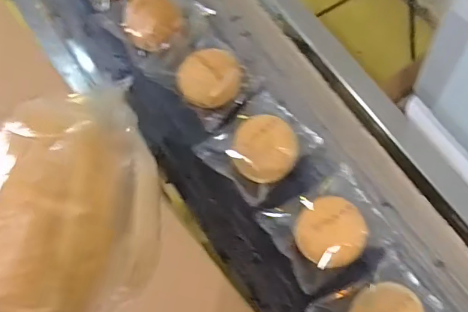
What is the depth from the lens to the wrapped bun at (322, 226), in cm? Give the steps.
Edge pixels: (300, 157), (376, 261)
Real size across the view ≈ 18.1 cm
Apparent size = √((376 - 300)² + (261 - 157)²) = 129 px
Focal length ≈ 460 px
Distance = focal length × real size / apparent size = 460 × 18.1 / 129 = 64.5 cm
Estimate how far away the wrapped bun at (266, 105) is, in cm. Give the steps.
Edge pixels: (236, 113), (316, 187)
Real size across the view ≈ 16.2 cm
Apparent size = √((316 - 236)² + (187 - 113)²) = 109 px
Distance = focal length × real size / apparent size = 460 × 16.2 / 109 = 68.4 cm
